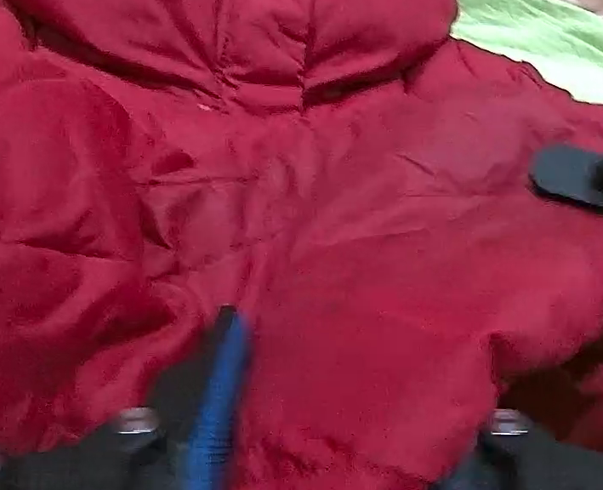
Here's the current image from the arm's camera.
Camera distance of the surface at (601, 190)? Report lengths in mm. around 142 millimetres
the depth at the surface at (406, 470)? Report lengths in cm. around 8.8 centimetres
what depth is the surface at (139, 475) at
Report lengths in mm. around 76 millimetres
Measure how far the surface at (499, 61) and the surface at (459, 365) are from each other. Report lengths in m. around 0.253 metres
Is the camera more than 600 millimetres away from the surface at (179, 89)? no
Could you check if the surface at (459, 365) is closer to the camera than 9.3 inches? yes
